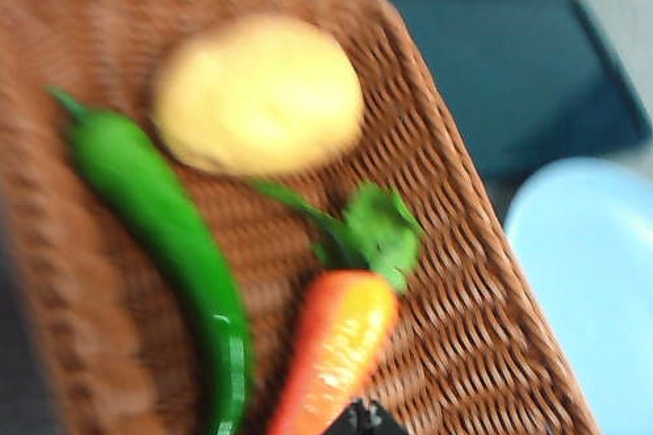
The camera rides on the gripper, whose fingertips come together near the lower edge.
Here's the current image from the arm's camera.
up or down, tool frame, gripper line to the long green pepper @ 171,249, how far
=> 0.008 meters up
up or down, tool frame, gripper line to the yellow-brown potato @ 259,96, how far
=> 0.064 meters up
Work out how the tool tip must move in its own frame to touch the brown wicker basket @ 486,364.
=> 0.058 meters right, 0.056 meters down and 0.140 meters forward
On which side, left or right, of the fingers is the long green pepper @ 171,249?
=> left
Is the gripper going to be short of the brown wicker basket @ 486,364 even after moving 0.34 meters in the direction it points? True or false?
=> false
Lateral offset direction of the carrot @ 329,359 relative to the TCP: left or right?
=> left
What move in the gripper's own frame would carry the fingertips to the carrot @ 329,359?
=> 0.014 meters left, 0.035 meters down and 0.103 meters forward
